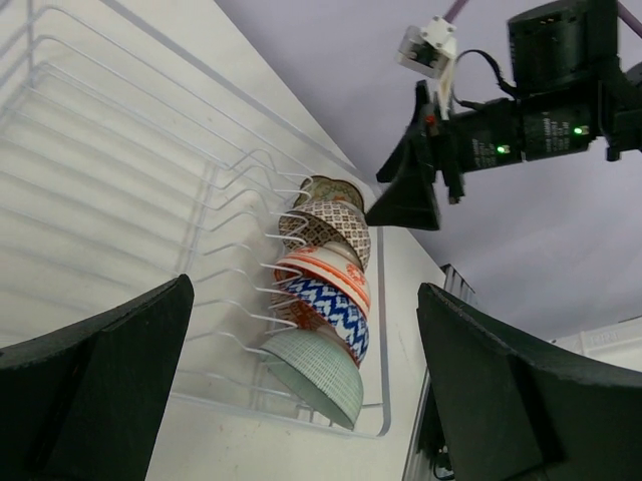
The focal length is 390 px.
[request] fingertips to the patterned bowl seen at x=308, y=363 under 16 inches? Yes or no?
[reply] Yes
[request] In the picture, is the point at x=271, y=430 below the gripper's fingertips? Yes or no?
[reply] Yes
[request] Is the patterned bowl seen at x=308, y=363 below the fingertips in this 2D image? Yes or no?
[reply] Yes
